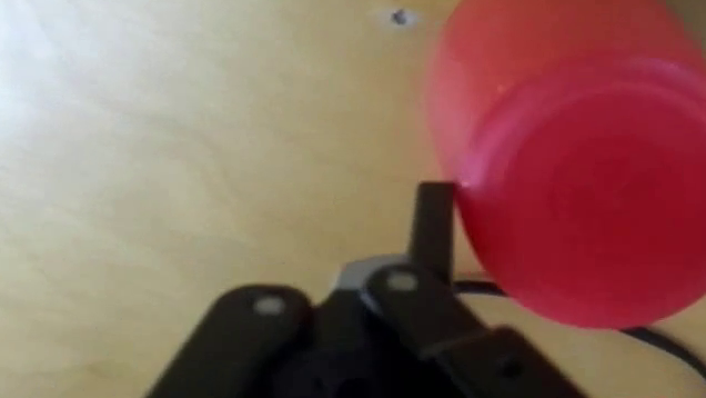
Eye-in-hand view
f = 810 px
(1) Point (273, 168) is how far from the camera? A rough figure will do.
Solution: 0.24 meters
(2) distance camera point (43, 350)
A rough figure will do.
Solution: 0.27 meters
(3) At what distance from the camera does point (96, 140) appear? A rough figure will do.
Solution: 0.24 meters
